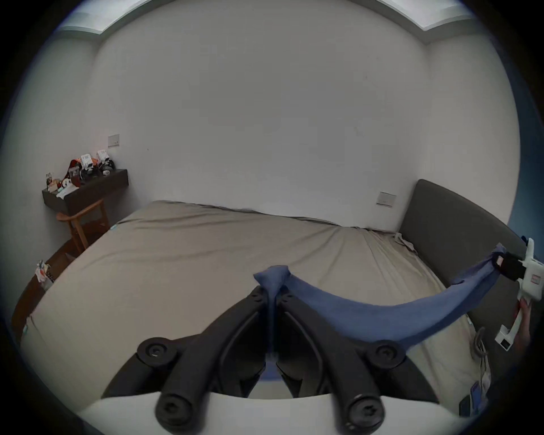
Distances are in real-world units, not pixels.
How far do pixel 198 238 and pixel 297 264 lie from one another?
456 millimetres

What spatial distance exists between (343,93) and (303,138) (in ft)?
1.290

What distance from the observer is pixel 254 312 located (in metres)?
0.079

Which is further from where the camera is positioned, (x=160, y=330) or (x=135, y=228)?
(x=135, y=228)

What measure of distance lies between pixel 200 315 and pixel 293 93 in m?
1.080

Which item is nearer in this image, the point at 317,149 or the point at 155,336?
the point at 155,336

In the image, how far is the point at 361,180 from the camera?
940 millimetres

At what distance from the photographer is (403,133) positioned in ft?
2.511

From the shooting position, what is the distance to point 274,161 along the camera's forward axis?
2.960ft

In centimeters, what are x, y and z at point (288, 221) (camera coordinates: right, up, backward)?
(9.9, -2.1, -98.9)

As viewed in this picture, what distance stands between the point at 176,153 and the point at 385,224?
63.16 inches

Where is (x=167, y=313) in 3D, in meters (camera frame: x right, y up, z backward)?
(-0.301, -0.273, -0.344)

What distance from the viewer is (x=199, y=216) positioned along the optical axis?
877 mm

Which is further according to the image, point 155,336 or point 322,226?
point 322,226

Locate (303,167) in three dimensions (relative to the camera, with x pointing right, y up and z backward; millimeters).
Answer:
(188, 301, -916)

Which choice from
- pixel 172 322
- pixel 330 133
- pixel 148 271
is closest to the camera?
pixel 172 322

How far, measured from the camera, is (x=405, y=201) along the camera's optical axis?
3.249ft

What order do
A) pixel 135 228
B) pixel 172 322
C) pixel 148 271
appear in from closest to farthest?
pixel 172 322, pixel 148 271, pixel 135 228

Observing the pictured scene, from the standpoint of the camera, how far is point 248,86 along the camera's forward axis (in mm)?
701

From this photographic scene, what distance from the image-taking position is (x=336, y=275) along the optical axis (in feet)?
1.994

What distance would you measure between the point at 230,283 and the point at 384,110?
1270 millimetres

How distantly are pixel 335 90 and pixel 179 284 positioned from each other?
119.4 cm

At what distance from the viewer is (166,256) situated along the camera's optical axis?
54.6 centimetres
